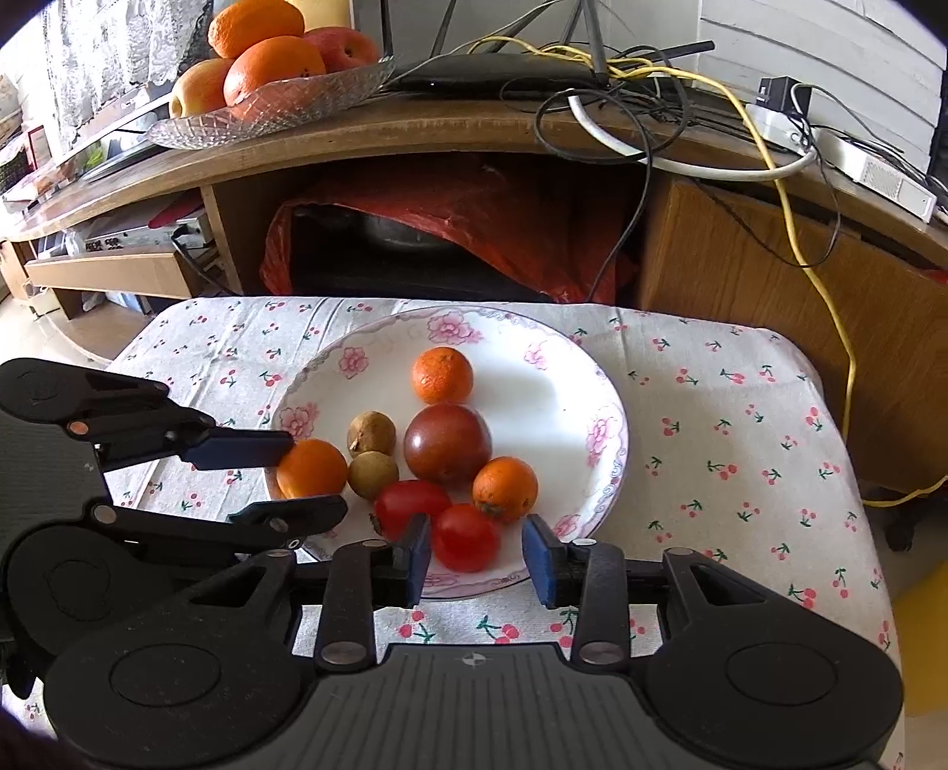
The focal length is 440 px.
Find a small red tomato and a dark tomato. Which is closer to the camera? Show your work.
Small red tomato: pixel (466, 536), depth ≈ 17.0 cm
Dark tomato: pixel (448, 442), depth ≈ 19.5 cm
Compare the depths: 17.0 < 19.5
Closer to the camera: small red tomato
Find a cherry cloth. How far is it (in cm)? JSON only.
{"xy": [741, 427], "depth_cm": 23.6}
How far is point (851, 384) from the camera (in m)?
0.260
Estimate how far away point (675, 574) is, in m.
0.075
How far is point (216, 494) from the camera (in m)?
0.220
